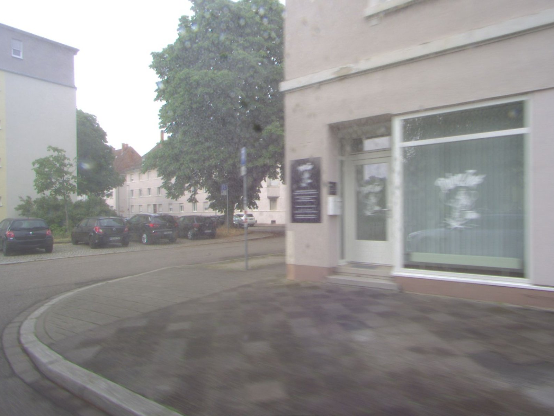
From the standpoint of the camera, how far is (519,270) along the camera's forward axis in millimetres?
4928

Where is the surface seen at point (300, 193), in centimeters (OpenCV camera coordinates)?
(49, -29, 692)

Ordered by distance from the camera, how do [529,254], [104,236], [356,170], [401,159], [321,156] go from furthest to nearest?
[104,236] → [356,170] → [321,156] → [401,159] → [529,254]

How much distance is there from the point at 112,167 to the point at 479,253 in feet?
127

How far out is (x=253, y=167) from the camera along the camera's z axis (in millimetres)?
22833

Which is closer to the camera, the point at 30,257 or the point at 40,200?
the point at 30,257

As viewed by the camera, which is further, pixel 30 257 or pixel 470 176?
pixel 30 257

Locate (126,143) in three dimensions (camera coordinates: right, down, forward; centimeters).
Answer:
(-3484, -1429, 8139)

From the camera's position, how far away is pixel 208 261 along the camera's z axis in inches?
415

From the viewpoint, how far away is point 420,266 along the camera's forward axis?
5629 millimetres

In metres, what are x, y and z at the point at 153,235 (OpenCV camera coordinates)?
(-6.44, 1.40, 18.19)

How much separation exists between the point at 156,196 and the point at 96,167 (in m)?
24.6

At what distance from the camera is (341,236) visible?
7117 mm

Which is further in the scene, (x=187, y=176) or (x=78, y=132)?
(x=78, y=132)

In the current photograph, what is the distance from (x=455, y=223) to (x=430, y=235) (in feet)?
1.90

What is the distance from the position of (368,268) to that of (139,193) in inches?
2705

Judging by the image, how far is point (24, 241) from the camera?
14.1 m

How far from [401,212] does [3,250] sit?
1724 centimetres

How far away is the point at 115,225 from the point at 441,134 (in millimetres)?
15914

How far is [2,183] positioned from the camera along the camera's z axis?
26862 millimetres

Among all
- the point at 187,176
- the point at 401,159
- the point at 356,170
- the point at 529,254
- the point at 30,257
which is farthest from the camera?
the point at 187,176

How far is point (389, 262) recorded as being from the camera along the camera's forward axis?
21.7 feet

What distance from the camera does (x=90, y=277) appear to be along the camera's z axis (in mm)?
8228
